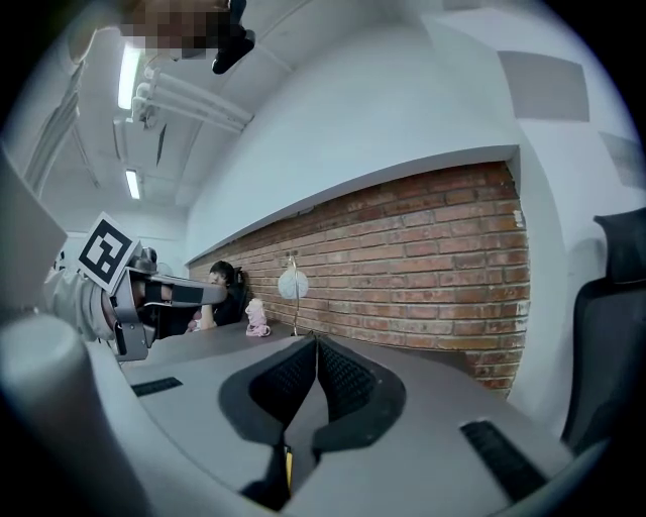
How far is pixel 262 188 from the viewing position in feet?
3.018

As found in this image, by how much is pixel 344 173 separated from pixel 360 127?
228 mm

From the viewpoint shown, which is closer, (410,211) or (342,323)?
(410,211)

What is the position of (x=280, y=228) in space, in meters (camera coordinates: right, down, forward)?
(-0.273, -0.217, 0.996)

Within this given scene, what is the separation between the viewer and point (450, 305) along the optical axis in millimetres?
431

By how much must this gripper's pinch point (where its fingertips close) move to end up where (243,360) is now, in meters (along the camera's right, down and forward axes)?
(-0.277, 0.318, 0.363)

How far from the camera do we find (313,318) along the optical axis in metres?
0.791

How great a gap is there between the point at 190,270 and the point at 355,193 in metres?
4.584

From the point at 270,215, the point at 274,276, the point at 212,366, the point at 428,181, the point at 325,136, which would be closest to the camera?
the point at 212,366

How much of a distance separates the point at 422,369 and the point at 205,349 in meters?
0.825

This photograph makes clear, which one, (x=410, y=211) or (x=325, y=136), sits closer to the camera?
(x=410, y=211)

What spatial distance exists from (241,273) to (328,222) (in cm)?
90.4

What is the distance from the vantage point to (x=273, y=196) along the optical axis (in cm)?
83.8

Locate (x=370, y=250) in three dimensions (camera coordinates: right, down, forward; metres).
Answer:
(0.213, -0.042, 0.626)

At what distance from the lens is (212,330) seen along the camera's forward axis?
2.424ft

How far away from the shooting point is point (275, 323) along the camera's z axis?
0.923 meters

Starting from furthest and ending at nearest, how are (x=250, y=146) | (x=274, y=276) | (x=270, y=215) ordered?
(x=250, y=146) > (x=274, y=276) > (x=270, y=215)

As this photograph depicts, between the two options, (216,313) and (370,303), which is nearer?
(370,303)

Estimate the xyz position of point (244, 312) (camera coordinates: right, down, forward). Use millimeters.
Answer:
(-581, 396, 1066)

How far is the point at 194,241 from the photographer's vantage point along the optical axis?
2.399m

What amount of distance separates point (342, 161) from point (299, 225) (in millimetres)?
442

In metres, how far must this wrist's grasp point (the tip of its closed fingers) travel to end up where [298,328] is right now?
0.815

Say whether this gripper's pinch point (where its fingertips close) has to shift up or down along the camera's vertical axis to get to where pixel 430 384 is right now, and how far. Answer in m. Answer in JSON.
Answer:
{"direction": "down", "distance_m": 0.275}

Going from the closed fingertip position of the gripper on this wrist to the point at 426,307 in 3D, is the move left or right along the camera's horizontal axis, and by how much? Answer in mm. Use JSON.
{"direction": "right", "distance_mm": 396}

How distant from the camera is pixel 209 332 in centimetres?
70.7

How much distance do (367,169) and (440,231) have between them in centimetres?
35.0

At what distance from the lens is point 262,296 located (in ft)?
3.574
